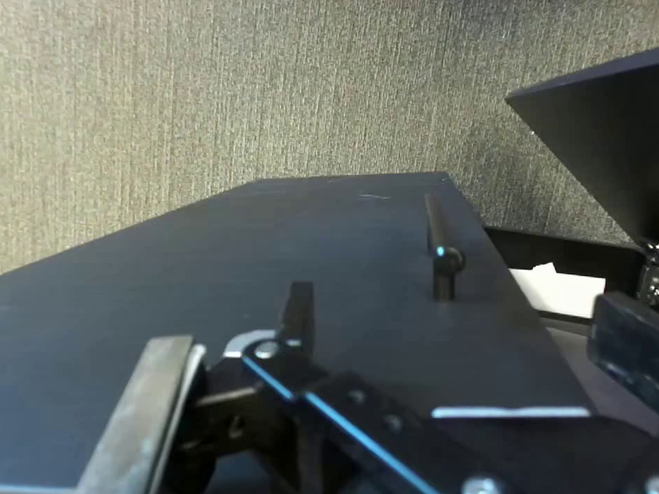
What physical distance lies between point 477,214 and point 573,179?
173mm

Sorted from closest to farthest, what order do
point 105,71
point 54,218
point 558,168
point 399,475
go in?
point 399,475 < point 558,168 < point 105,71 < point 54,218

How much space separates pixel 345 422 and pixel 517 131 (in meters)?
0.87

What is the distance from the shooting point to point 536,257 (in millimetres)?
851

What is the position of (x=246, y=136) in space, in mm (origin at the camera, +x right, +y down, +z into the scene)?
(-152, -204, 958)

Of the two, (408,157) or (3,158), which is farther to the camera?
(3,158)

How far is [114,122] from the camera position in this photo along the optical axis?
1.00 meters

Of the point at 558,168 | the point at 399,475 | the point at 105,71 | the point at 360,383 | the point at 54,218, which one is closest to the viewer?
the point at 399,475

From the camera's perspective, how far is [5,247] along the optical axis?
1.10 metres

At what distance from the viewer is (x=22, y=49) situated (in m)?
1.00

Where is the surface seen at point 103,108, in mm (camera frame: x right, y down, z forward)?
(-423, -261, 994)

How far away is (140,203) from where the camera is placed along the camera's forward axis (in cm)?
102.3

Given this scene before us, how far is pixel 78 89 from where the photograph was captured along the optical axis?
996mm

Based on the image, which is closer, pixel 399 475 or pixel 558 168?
pixel 399 475

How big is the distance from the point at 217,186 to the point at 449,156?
43.9cm

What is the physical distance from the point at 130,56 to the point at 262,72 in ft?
0.82

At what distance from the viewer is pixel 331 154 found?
93.7cm

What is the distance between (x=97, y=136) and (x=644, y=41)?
0.98 metres

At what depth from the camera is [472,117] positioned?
87.3cm

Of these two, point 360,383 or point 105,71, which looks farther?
point 105,71

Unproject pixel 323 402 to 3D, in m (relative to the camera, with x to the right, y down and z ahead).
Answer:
(-0.001, 0.028, 0.093)

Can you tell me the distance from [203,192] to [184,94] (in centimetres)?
18.1

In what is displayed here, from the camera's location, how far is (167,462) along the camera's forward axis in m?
0.09
